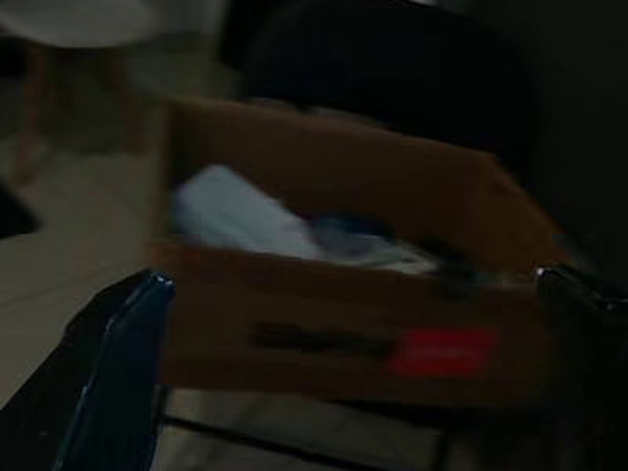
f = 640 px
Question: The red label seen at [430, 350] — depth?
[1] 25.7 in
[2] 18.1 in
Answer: [1] 25.7 in

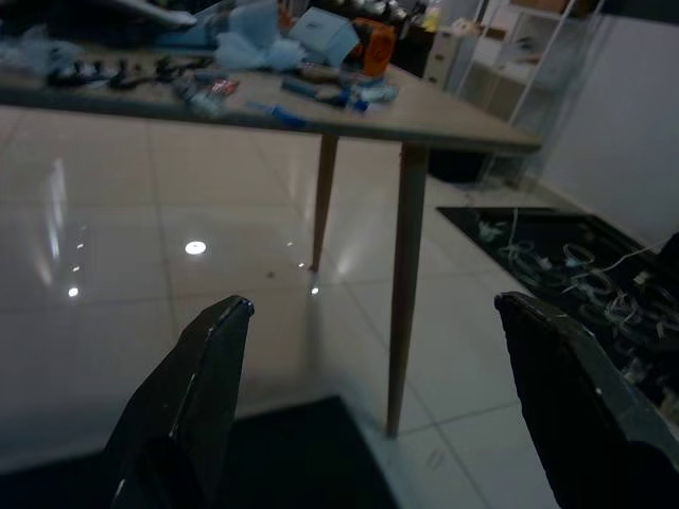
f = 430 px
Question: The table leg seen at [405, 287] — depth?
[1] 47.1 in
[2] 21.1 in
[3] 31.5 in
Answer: [3] 31.5 in

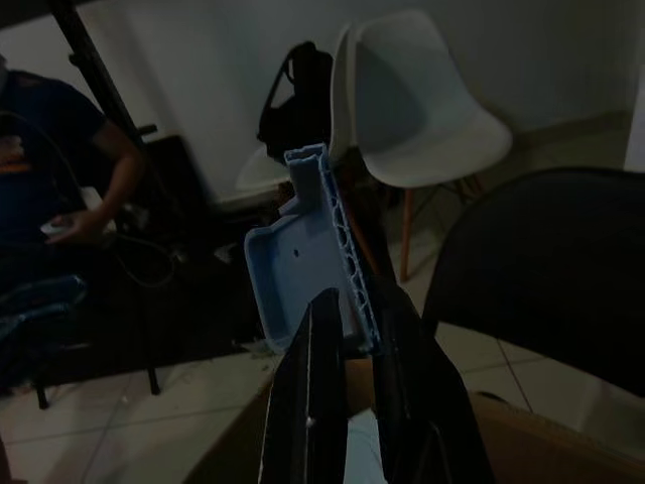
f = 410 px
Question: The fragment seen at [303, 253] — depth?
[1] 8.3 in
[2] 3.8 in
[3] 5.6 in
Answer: [3] 5.6 in

